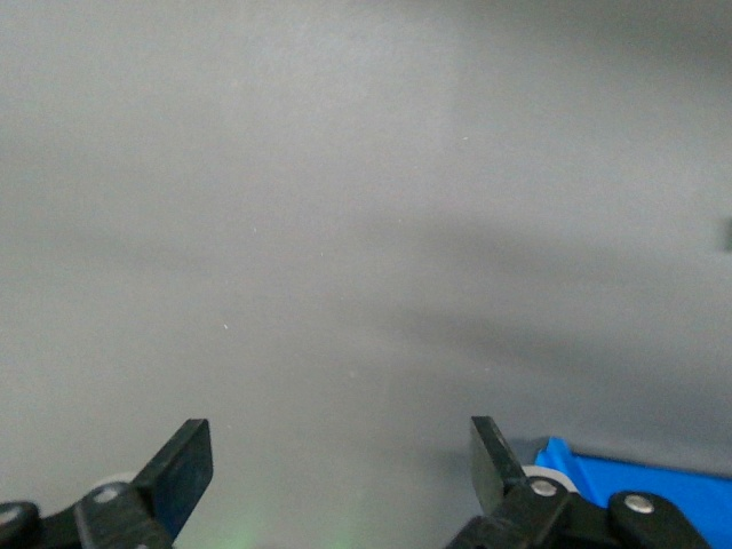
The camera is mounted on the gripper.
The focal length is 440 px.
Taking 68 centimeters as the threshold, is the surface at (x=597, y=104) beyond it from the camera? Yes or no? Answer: No.
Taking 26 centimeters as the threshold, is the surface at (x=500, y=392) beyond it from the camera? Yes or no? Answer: Yes.
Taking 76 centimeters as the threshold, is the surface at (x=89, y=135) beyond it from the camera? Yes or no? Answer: No.
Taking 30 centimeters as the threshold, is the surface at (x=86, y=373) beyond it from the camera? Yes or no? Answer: Yes.
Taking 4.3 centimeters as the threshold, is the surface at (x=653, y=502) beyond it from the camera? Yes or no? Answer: Yes.
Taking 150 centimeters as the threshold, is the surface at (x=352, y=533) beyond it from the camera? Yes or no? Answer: No.
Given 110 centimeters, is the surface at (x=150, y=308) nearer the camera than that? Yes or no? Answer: Yes.
